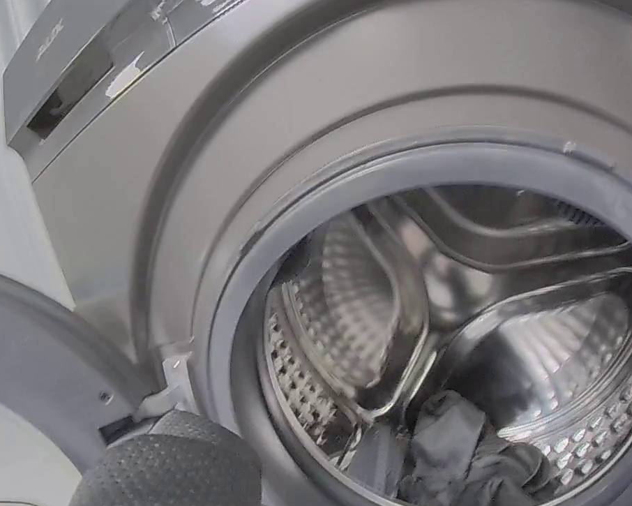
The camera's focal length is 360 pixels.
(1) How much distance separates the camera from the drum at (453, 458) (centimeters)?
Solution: The drum at (453, 458) sits about 37.5 centimetres away.
